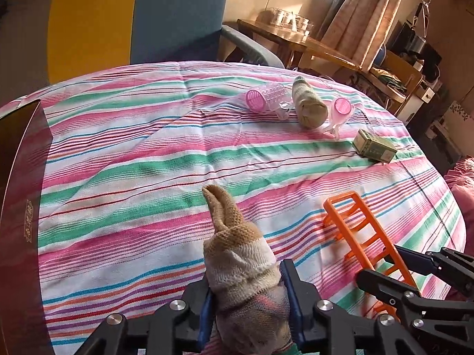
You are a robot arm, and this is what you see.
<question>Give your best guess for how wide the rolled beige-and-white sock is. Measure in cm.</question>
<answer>Approximately 3.2 centimeters.</answer>
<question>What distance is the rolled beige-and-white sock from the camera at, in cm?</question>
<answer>Close to 8.4 centimeters.</answer>
